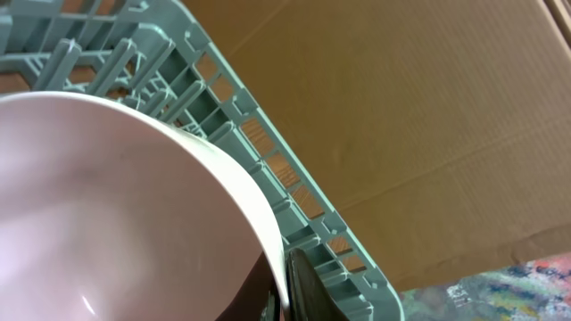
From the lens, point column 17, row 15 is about 21.1 centimeters away.
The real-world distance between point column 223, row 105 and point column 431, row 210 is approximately 40.1 centimeters.
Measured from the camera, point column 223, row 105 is 35.6 centimeters away.
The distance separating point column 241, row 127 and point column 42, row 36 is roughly 20.4 centimeters.
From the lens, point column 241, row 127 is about 36.4 centimeters away.
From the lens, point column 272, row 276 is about 7.4 centimeters away.
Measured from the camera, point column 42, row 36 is 24.1 centimeters away.
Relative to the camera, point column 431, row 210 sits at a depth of 50.9 centimeters.
